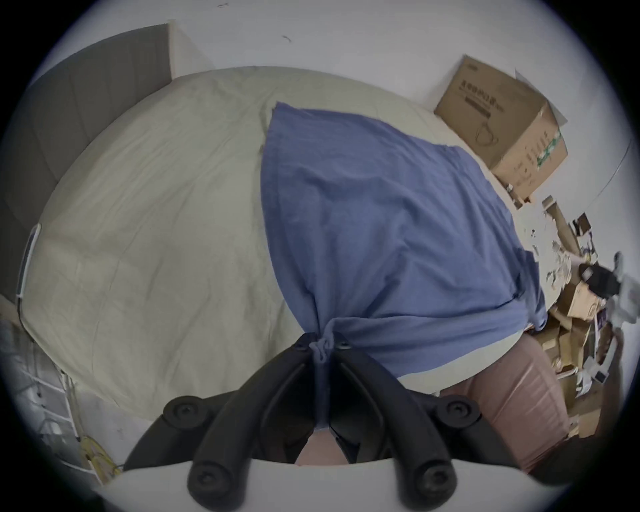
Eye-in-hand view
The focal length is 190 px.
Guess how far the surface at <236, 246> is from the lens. Maybe 153 millimeters.
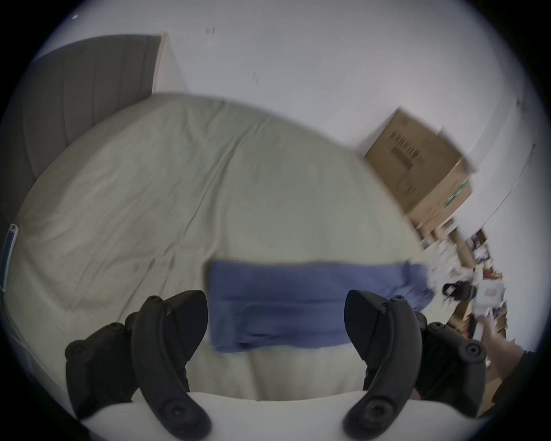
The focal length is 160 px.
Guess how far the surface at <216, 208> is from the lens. Maybe 272 millimeters.
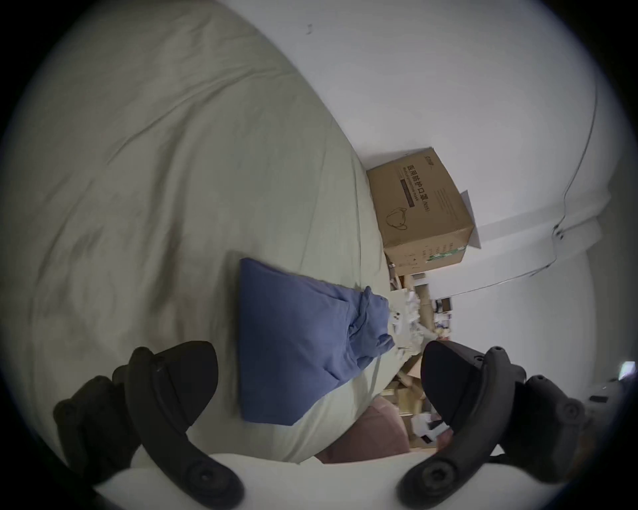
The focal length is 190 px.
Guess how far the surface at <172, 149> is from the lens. Maybe 118 millimeters.
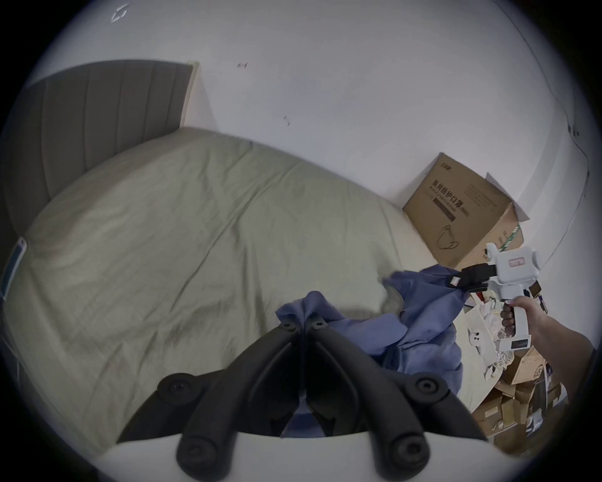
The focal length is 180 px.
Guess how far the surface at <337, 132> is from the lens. Maybe 819 millimeters.
